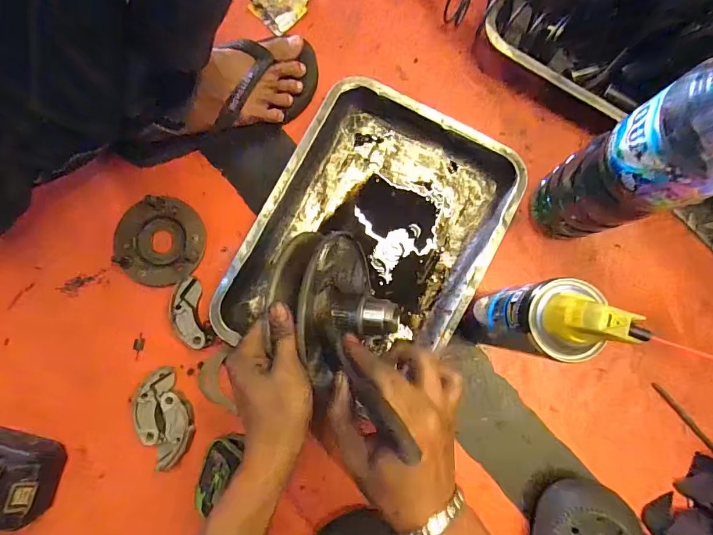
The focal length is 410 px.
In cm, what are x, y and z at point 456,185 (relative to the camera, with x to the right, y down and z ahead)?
(12.3, -10.1, 50.5)

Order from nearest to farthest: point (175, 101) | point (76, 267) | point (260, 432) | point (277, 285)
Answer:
point (260, 432) < point (277, 285) < point (175, 101) < point (76, 267)

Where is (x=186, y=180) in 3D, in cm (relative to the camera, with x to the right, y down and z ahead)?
(-21.3, -10.9, 51.6)

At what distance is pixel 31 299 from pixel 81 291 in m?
0.062

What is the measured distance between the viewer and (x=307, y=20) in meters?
0.535

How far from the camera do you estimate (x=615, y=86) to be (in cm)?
50.0

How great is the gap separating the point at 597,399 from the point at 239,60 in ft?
1.909

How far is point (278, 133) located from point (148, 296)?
257mm

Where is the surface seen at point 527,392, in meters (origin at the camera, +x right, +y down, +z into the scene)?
(0.205, 0.150, 0.492)

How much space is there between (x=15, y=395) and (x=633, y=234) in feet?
2.504

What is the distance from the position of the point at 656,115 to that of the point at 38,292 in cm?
64.9

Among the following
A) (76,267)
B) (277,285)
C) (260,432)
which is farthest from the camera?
(76,267)

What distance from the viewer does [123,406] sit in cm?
48.6

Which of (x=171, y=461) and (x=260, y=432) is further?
(x=171, y=461)

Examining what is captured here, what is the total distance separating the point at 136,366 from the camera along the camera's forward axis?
49.3 cm

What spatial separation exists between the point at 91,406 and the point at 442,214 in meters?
0.477

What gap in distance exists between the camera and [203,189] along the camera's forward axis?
20.17 inches

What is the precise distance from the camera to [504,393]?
490mm

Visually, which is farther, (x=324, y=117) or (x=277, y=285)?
(x=324, y=117)

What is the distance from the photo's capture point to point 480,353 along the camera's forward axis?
1.629 ft

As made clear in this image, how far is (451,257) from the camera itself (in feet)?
1.624

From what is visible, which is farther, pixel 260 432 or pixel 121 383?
pixel 121 383

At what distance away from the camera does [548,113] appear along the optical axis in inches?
19.92
